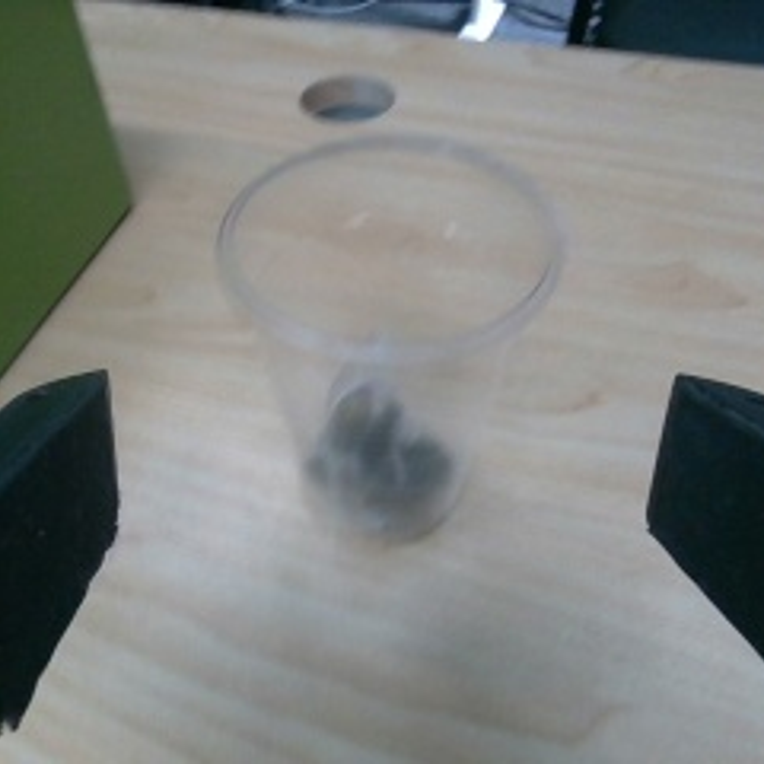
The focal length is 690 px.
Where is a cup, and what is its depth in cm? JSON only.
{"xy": [393, 240], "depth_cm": 18.0}
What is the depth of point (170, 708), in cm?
17.4
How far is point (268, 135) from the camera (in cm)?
34.3
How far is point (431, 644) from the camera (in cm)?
18.0
